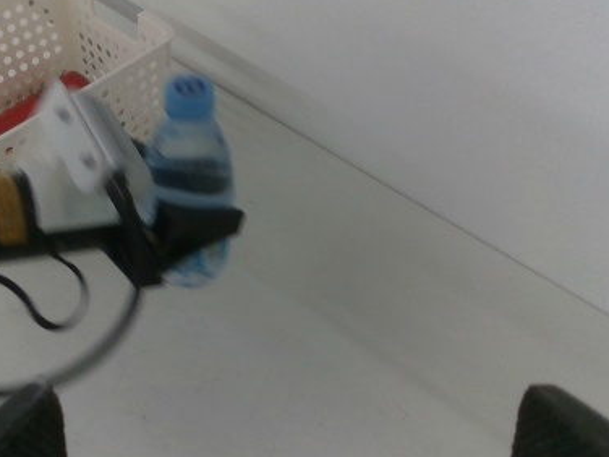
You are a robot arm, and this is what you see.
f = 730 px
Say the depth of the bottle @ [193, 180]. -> 17.7in
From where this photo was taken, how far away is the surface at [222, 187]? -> 18.4in
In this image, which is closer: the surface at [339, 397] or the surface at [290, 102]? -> the surface at [339, 397]
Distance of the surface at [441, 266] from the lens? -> 28.8in
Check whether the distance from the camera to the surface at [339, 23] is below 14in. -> no
